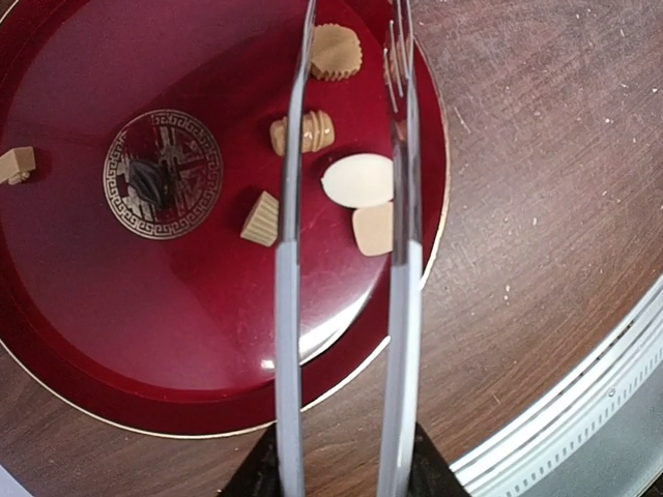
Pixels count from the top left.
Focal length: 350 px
[request] Tell me the distance between the spot at (x=316, y=239) and the spot at (x=586, y=239). Use centimeters. Round it. Leave out the unit.
[reply] 21
[request] depth of the spot at (x=507, y=97)
Use centimeters. Round it. Leave out the unit.
[reply] 20
[request] Quick one: depth of the spot at (x=596, y=202) (centimeters)? Round it. Leave out the unit.
[reply] 23
[request] What distance is the spot at (x=465, y=462) from the camera at (centimeters)? Round it. Leave out the unit.
[reply] 26
[request] Does the spot at (x=348, y=477) appear closer to the camera than the spot at (x=409, y=233) in this picture?
[reply] no
[request] Find the distance between the spot at (x=409, y=233) and the spot at (x=507, y=97). Use centimeters. Round it. Leave out the unit.
[reply] 18
[request] Let me know the depth of the spot at (x=316, y=239). Use centimeters. Round it. Leave out the unit.
[reply] 19
